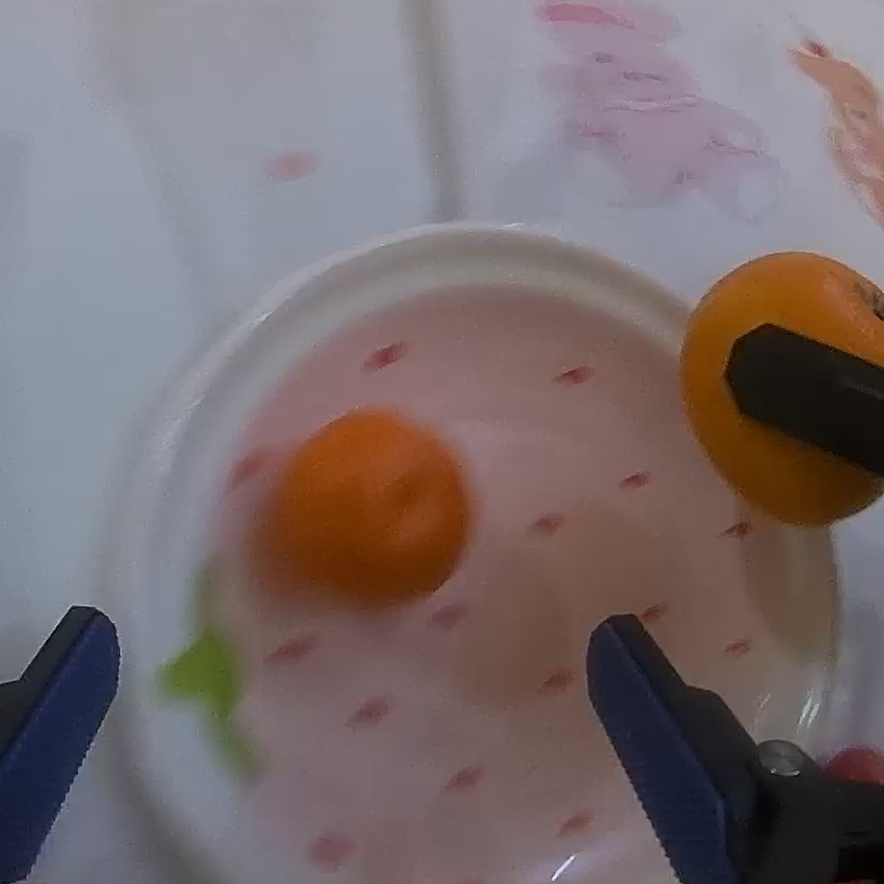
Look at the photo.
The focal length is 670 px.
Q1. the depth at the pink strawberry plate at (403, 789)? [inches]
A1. The camera is 6 inches from the pink strawberry plate at (403, 789).

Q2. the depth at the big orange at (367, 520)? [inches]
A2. The camera is 5 inches from the big orange at (367, 520).

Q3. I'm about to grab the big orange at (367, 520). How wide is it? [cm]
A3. Looks like 4 centimeters.

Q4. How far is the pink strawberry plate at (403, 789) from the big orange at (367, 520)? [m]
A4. Just about 0.07 meters.

